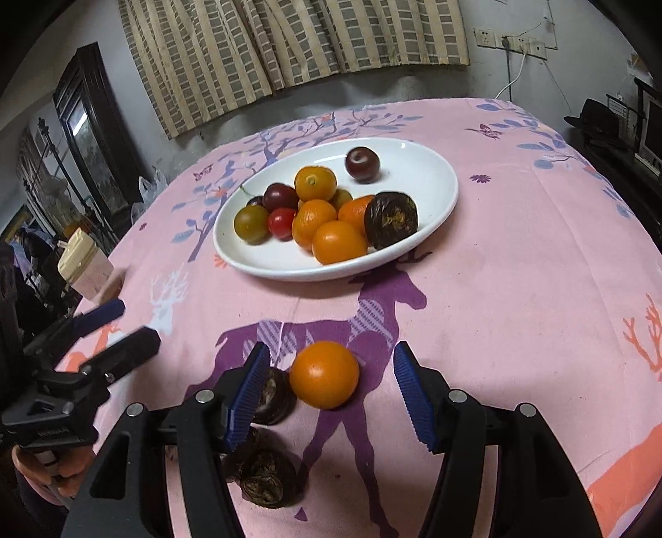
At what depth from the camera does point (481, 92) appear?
68.5 cm

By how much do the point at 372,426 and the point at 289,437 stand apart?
0.051 metres

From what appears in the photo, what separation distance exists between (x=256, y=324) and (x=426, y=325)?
12.6 cm

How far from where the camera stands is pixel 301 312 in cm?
18.9

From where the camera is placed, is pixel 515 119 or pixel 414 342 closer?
pixel 414 342

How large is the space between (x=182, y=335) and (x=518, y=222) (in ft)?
1.079

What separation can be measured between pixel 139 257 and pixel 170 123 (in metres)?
1.100

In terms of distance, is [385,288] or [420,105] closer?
[385,288]

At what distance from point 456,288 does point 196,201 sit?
0.448m

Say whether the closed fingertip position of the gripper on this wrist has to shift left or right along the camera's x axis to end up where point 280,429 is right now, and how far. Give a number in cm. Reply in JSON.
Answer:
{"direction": "left", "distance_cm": 3.4}

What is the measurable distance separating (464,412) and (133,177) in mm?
1797

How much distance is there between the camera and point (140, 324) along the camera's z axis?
0.236 meters

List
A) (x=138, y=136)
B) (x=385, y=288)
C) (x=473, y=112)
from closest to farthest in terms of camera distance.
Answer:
(x=385, y=288), (x=473, y=112), (x=138, y=136)

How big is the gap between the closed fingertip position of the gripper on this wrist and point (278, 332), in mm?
68

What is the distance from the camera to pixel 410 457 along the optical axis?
108 millimetres

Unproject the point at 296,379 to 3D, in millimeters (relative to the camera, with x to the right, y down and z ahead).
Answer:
(-19, 53, 130)

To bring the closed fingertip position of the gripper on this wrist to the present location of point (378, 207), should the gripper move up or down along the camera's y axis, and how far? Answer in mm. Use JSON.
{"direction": "up", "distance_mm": 86}

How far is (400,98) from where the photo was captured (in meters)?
0.816

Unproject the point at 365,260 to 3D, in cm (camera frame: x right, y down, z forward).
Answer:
(2.1, -1.3, 16.0)

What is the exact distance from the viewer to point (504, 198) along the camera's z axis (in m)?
0.206

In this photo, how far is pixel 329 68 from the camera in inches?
26.75

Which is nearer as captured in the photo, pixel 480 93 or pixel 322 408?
pixel 322 408

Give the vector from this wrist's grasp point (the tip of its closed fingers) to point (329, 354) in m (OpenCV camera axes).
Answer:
(-0.003, 0.002, 0.000)

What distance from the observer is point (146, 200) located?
1046 millimetres

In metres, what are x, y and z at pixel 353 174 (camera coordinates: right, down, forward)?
(0.023, -0.123, 0.272)

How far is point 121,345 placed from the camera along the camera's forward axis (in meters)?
0.094

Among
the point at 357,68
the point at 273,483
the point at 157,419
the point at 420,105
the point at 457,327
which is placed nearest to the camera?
the point at 157,419
